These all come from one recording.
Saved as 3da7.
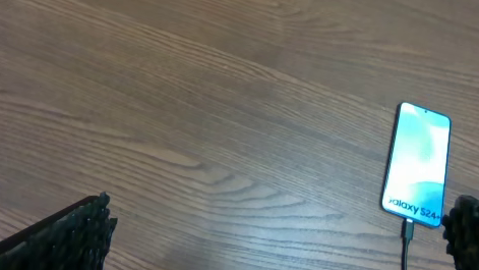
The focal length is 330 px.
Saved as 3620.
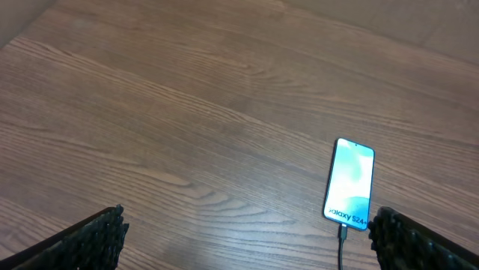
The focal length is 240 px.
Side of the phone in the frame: right.
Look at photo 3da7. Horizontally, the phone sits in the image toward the right.
